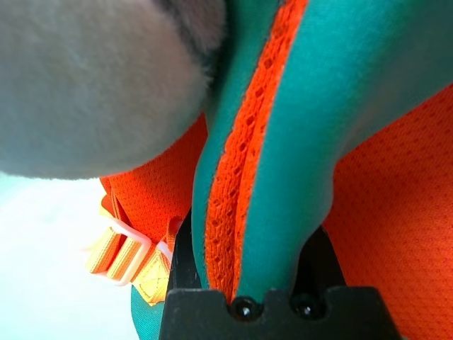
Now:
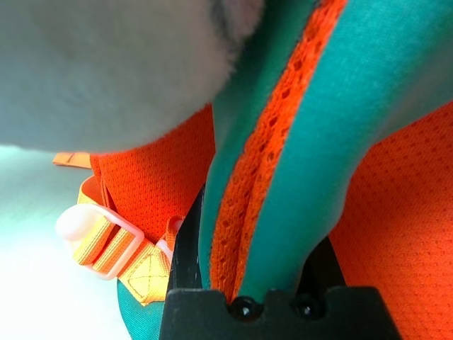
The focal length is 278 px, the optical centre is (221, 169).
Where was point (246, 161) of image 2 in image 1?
moved
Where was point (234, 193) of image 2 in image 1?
moved
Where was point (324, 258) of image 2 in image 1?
on the gripper
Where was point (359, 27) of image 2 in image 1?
moved
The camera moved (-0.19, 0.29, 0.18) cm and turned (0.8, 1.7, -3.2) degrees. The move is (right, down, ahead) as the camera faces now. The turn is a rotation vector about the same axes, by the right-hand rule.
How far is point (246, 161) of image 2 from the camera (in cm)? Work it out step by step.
Same point in image 1: it moved, so can't triangulate
Estimated depth ≈ 6.2 cm
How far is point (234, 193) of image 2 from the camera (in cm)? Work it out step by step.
Same point in image 1: it moved, so can't triangulate
Estimated depth ≈ 6.5 cm
